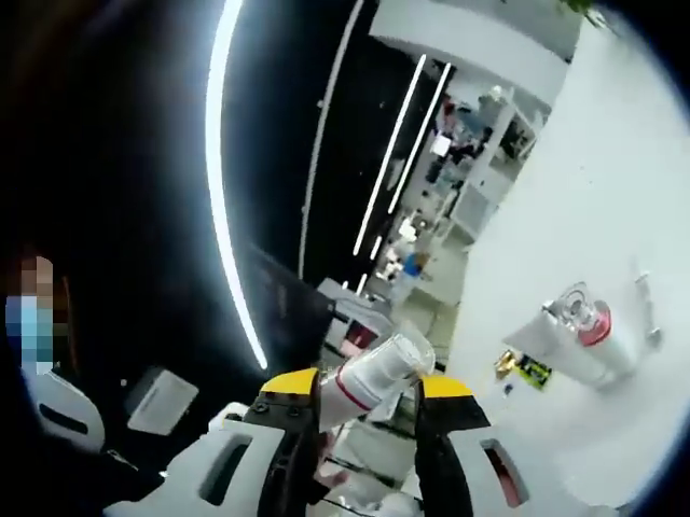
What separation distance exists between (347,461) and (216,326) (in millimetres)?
2298

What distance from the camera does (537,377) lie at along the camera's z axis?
26.7 cm

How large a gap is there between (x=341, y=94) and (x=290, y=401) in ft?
11.175

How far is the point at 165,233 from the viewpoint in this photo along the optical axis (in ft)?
4.782

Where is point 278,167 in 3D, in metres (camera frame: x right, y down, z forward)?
(-0.938, -1.175, 2.369)

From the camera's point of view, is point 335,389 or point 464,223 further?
point 464,223

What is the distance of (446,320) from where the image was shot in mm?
3230

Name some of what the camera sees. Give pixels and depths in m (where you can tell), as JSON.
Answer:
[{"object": "jar", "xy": [610, 350]}, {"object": "white bottle", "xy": [376, 377], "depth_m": 0.102}]

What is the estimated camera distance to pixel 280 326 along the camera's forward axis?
994 millimetres

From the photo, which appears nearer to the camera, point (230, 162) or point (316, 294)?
point (316, 294)

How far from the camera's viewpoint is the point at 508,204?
0.843m

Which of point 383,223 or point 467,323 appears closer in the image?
point 467,323

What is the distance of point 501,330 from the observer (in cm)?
48.5

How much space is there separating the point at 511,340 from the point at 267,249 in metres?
3.194

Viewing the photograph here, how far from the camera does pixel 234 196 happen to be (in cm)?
203.3

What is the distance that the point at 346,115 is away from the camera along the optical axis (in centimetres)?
284.2

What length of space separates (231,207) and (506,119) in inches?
121.50

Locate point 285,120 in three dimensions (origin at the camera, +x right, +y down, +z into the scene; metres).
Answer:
(-0.803, -1.610, 2.010)
